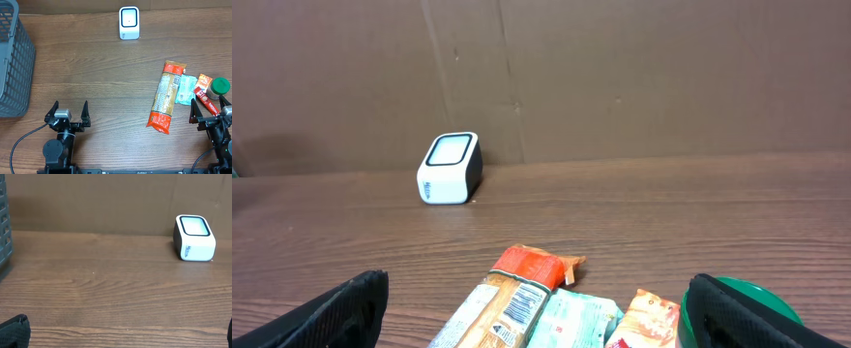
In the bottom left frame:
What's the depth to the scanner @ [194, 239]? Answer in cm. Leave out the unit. 46.5
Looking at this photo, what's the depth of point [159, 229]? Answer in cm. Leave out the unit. 61.9
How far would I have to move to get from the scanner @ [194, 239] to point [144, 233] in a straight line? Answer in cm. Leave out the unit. 19.7
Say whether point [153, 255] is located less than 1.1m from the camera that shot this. yes
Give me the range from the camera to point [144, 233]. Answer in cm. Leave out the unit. 63.0
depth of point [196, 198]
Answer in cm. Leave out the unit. 56.4
